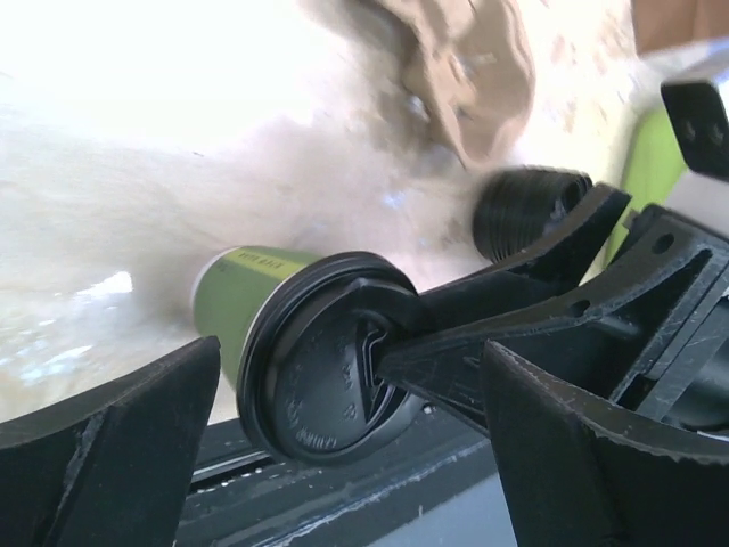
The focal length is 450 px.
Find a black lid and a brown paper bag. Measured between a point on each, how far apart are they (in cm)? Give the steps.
Black lid: at (314, 403), depth ≈ 16.2 cm
Brown paper bag: at (666, 23), depth ≈ 45.2 cm
Gap across the image ≈ 44.7 cm
Depth gap = 45.2 − 16.2 = 29.0 cm
Total distance = √(gap across the image² + depth gap²) = √(44.7² + 29.0²) = 53.3 cm
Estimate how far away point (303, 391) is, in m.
0.157
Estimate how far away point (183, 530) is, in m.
0.270
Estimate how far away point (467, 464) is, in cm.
44.8
